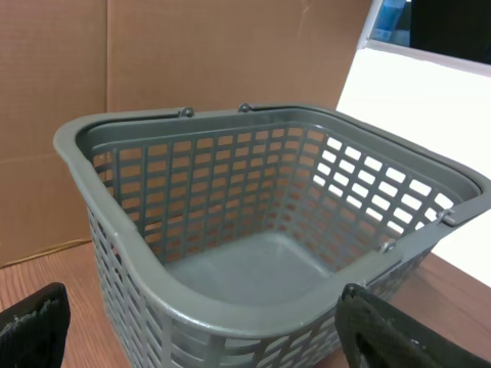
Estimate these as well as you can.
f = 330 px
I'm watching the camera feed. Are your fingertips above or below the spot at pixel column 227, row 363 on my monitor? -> above
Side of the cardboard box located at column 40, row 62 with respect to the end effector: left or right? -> left
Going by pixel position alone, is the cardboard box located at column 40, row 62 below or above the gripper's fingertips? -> above
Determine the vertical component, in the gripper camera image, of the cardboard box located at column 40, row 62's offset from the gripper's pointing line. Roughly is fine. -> 3 cm up
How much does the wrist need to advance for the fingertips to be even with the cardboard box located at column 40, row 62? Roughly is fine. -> 36 cm
